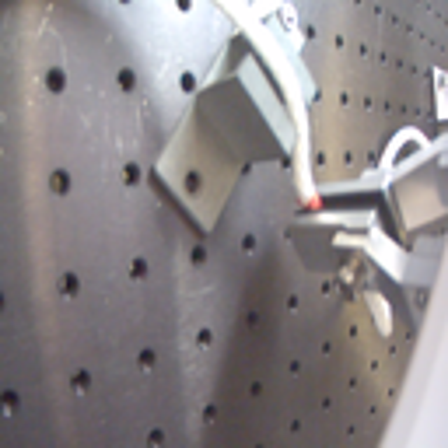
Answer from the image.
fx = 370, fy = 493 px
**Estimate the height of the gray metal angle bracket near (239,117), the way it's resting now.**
2.9 cm

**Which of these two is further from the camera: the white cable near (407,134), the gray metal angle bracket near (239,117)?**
the white cable

